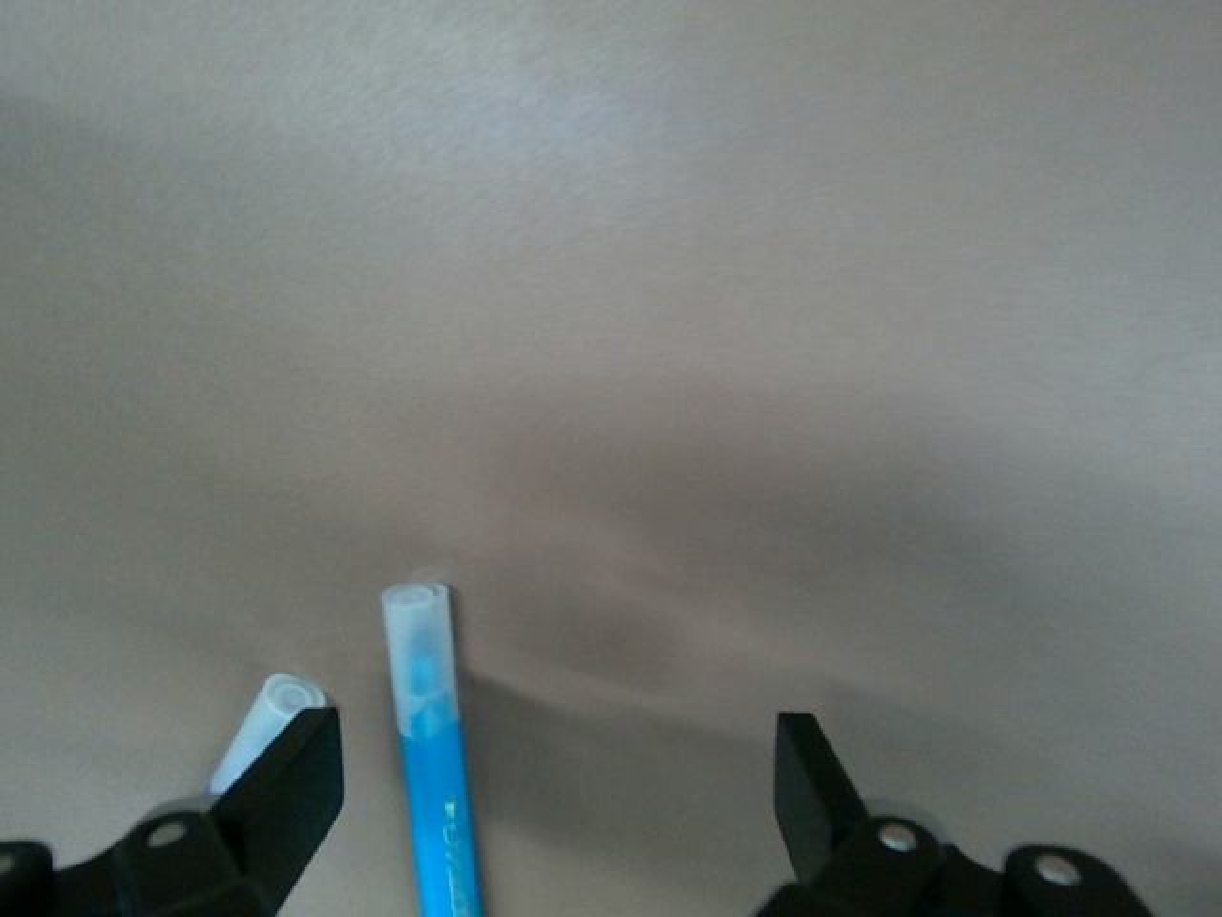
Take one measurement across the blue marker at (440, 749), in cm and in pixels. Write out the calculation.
Physical span ≈ 1.6 cm
Opposite edges: (401, 754), (465, 747)
Span in the image = √((465 - 401)² + (754 - 747)²) = 64 px
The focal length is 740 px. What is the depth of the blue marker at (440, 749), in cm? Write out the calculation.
Distance = focal length × physical span / span in the image = 740 × 1.6 / 64 = 18.5 cm
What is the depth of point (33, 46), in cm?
16.1
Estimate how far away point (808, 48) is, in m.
0.151
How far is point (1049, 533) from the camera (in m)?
0.170
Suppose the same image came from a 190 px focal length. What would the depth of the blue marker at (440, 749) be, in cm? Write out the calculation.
Distance = focal length × physical span / span in the image = 190 × 1.6 / 64 = 4.8 cm
